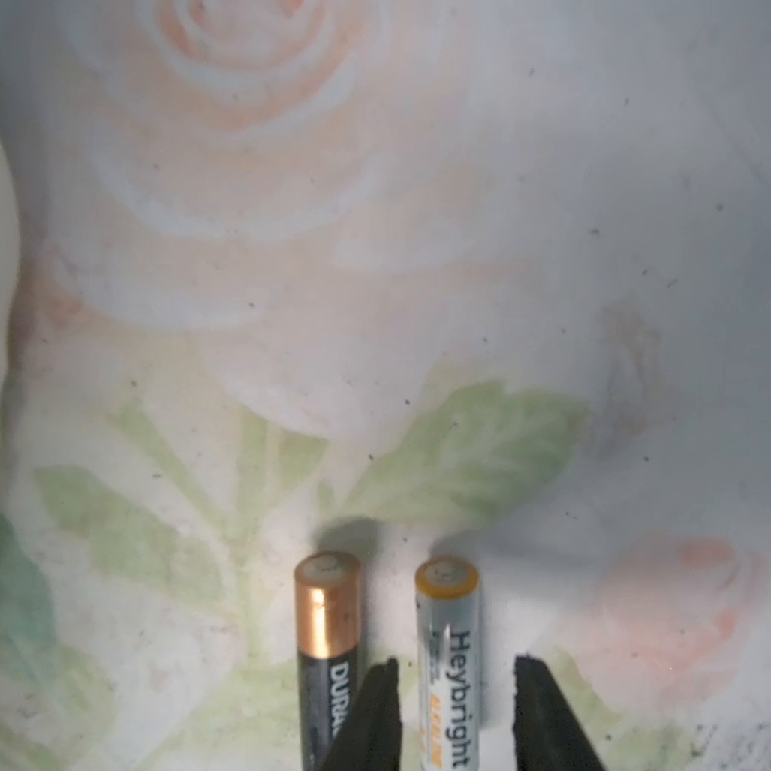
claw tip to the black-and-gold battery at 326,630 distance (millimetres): 27
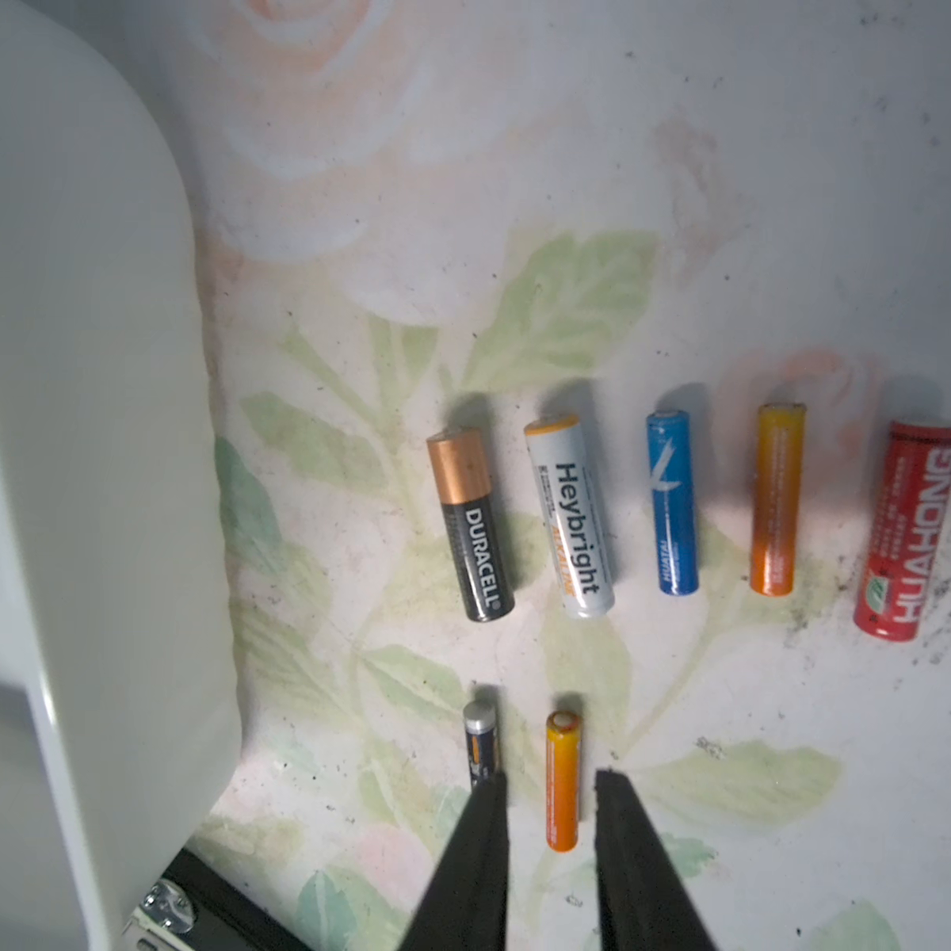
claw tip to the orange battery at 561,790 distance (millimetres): 76
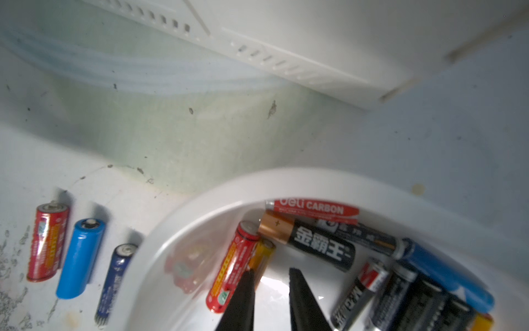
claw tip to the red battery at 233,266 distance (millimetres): 18
